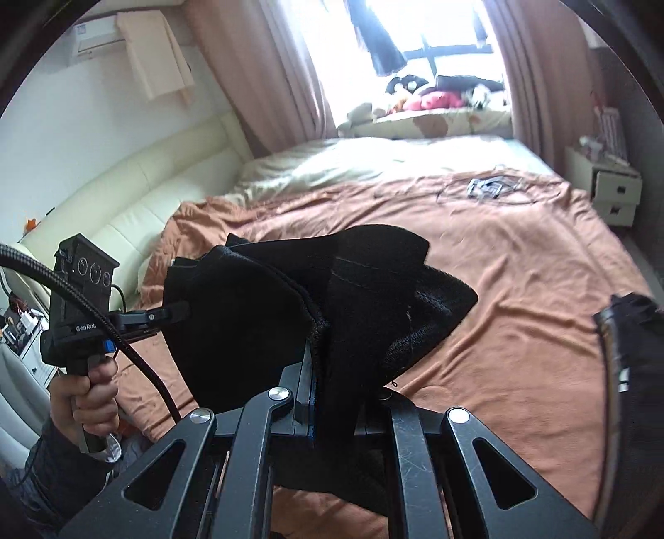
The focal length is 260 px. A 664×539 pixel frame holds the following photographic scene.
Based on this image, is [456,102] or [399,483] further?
[456,102]

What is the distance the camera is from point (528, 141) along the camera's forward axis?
3.366ft

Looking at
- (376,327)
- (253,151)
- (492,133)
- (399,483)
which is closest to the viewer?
(399,483)

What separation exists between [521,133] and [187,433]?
1.736m

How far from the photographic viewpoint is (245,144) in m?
1.675

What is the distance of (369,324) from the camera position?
9.4cm

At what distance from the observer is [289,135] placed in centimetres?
153.9

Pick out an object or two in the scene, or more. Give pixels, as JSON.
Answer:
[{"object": "mesh fabric", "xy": [415, 307]}]

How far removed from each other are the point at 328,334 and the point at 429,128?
67.63 inches

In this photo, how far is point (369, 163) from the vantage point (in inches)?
46.68

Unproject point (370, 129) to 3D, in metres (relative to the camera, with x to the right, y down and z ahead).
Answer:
(0.254, -0.998, 1.486)

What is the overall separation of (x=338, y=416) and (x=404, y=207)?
2.620 feet

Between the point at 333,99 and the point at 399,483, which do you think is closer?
the point at 399,483

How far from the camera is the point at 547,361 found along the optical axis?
272 millimetres

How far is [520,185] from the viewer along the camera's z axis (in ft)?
2.248

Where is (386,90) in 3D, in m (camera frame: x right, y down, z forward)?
(0.405, -1.397, 1.507)

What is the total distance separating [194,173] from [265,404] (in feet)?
5.590

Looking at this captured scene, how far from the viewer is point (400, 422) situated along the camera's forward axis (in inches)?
2.92
